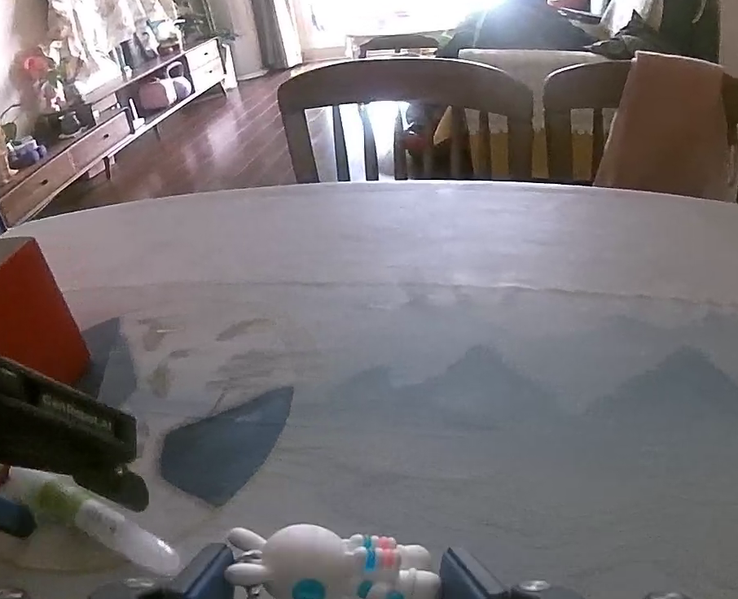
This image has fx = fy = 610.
I want the depth gap: how far behind point (x=681, y=550) is point (x=722, y=70), in millimeters? Roughly 579 mm
What's the depth to point (x=19, y=202), in millimeters? Roughly 2472 mm
Distance of point (x=581, y=322) from the lens, in millimeters? Roughly 382 mm
Can you tell if point (x=250, y=107) is more than 5900 mm away from the camera? No
Is point (x=273, y=92) located more distant from the camera compared to point (x=466, y=219)? Yes
Compute the norm of the vector from point (x=466, y=219) to point (x=722, y=70). (in millimeters) Roughly 654 mm
